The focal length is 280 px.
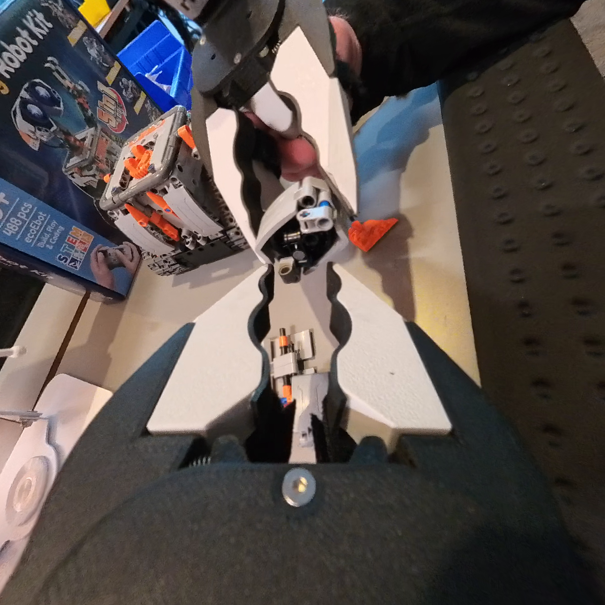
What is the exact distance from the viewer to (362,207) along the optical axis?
26.0cm

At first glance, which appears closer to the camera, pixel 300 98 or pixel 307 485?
pixel 307 485

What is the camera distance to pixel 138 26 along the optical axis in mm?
2132

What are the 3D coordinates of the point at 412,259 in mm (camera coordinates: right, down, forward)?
(88, -35, 219)

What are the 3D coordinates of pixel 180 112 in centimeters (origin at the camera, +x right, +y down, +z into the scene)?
(-11.0, -17.1, 24.5)

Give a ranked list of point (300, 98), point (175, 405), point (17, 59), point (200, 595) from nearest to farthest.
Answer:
point (200, 595)
point (175, 405)
point (300, 98)
point (17, 59)

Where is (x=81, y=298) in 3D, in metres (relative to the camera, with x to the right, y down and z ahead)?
(-0.345, -0.007, 0.433)

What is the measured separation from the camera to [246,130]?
0.530 ft

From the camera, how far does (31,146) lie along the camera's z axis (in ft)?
0.947

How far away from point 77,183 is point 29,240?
90mm

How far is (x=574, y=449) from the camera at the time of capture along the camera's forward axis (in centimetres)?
12.9

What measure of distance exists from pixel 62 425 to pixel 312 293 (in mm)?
334

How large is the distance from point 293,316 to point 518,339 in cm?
15.9

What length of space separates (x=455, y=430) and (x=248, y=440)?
19.2 centimetres

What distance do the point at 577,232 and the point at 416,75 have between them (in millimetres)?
186

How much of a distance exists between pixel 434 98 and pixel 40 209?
427 millimetres

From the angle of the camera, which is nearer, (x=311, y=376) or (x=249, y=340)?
(x=249, y=340)

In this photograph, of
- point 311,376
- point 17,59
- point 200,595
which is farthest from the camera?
point 17,59

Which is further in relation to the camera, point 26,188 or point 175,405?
point 26,188

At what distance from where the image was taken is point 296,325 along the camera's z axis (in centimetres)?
24.3

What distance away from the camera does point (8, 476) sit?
0.332 metres

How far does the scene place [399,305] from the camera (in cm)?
21.0

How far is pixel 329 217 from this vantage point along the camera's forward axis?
117mm
